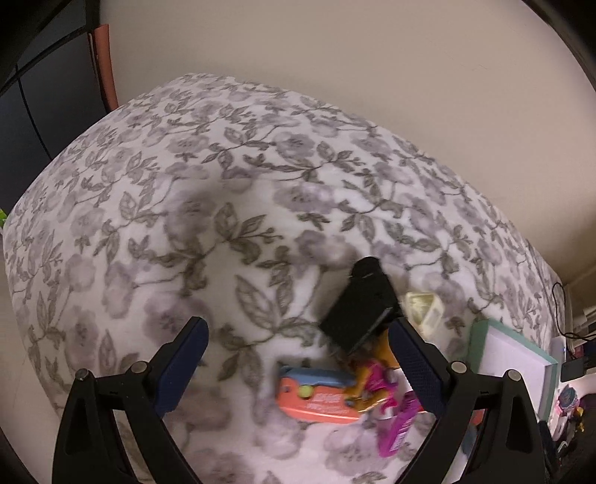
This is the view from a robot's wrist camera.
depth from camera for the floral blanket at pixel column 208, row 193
The distance between the lens and the floral blanket at pixel column 208, row 193 is 251 mm.
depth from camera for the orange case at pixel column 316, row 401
The distance between the lens and the orange case at pixel column 316, row 401 is 148 mm.
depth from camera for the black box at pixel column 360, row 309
The distance between the lens and the black box at pixel column 360, row 309 is 169 mm.
